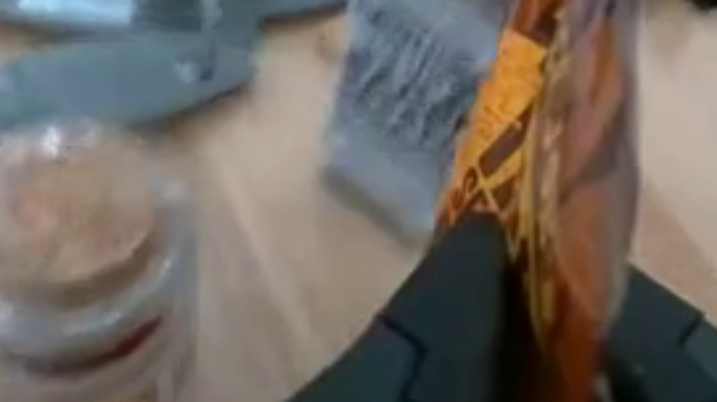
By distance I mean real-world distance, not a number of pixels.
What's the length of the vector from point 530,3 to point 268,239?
11.4 centimetres.
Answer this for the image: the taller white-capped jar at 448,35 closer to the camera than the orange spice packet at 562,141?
No.
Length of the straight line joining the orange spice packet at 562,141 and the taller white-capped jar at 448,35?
8.2 centimetres.
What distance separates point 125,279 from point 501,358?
7.0 centimetres.
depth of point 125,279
13.4 centimetres.
